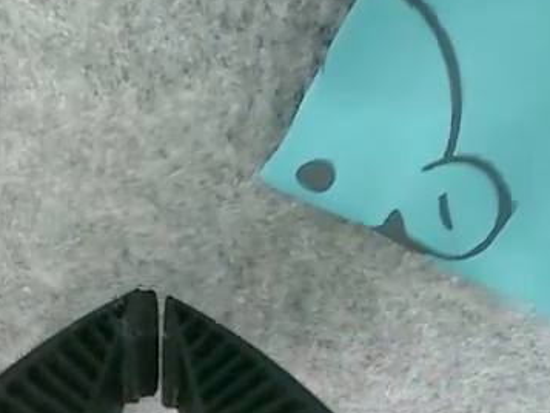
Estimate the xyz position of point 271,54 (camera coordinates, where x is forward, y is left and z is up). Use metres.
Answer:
(0.182, 0.001, 0.040)

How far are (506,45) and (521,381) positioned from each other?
0.433ft

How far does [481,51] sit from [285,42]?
4.9cm

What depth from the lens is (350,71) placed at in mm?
162

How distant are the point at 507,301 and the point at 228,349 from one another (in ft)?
0.447

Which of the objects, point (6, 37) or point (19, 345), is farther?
point (19, 345)

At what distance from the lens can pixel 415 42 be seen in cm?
15.7

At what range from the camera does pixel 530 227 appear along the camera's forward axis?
7.05 inches

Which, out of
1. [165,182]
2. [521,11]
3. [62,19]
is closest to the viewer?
[521,11]

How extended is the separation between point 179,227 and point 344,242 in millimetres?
50

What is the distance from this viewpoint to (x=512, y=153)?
0.556 ft

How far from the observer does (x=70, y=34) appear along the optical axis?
0.584 ft

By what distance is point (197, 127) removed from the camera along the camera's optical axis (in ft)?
0.630

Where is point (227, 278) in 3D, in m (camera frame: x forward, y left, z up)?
(0.220, 0.015, -0.023)

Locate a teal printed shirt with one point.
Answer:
(539, 93)

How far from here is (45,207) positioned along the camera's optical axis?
0.674 ft

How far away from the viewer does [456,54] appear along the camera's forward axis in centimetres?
15.8

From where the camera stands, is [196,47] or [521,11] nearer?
[521,11]
